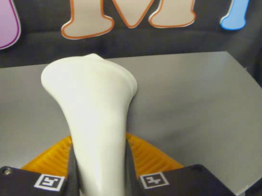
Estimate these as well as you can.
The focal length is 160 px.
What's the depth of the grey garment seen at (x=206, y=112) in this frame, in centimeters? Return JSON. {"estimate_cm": 20.3}
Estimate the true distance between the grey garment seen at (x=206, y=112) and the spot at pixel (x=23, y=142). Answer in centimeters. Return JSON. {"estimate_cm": 23.4}
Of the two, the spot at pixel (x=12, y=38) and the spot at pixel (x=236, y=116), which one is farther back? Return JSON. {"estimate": "spot at pixel (x=12, y=38)"}
